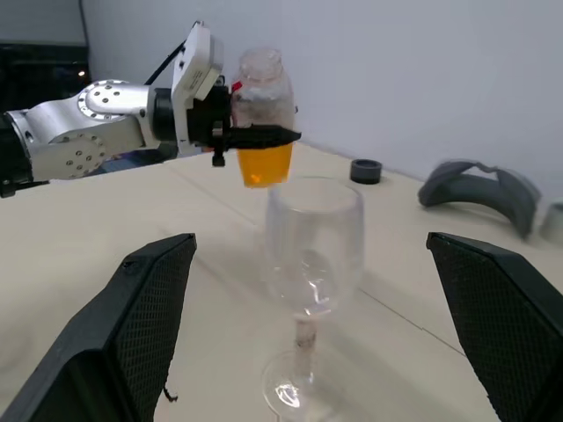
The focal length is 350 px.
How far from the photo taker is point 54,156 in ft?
0.951

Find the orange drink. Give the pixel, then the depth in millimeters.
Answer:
[265, 164], 360 millimeters

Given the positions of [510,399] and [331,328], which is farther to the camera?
[331,328]

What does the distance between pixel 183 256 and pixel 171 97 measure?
0.264m

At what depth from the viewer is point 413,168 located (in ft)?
2.242

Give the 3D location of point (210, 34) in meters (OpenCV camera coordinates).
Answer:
(-0.053, -0.142, 0.277)

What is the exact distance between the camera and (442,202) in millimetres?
565

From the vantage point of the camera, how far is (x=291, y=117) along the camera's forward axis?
34.0 centimetres

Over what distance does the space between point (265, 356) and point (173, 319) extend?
245mm

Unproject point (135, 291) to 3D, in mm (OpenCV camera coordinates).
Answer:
(-28, 16, 67)

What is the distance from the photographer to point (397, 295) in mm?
382

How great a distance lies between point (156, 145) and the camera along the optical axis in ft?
1.100

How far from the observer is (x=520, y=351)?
0.066 m

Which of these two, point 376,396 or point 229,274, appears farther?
point 229,274

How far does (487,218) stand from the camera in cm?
54.6

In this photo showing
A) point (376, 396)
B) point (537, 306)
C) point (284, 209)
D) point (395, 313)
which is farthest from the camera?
point (395, 313)

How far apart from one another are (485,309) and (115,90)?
1.090 feet

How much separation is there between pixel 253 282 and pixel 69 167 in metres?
0.219
